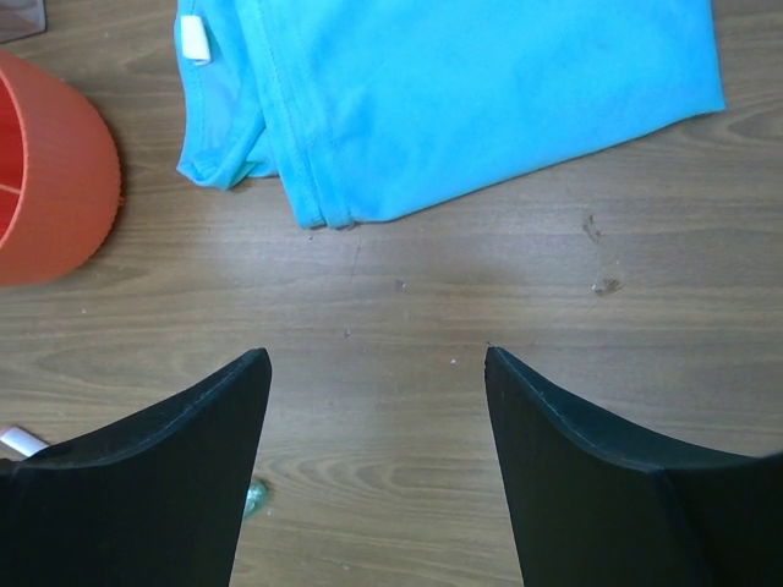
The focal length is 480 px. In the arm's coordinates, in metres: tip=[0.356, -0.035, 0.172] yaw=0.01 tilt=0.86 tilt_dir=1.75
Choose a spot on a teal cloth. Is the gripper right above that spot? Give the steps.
Teal cloth: at (387, 109)
Where the gripper would land: (434, 320)
Error right in the image ≈ -0.026 m
Error up in the image ≈ 0.128 m
Image right, in the arm's axes = (cos(yaw), sin(yaw)) = (cos(0.01), sin(0.01)) = (1.000, 0.010)
Image up, in the arm's axes = (-sin(yaw), cos(yaw)) = (-0.010, 1.000)
Move = error right * image right + error up * image up = -0.026 * (1.000, 0.010) + 0.128 * (-0.010, 1.000) = (-0.027, 0.128) m
Goal = tip + move = (0.356, -0.035) + (-0.027, 0.128) = (0.329, 0.093) m
Length of the move = sqrt((-0.027)^2 + 0.128^2) = 0.131 m
Lined up (within 0.02 m)? 0.131 >= 0.02, so no
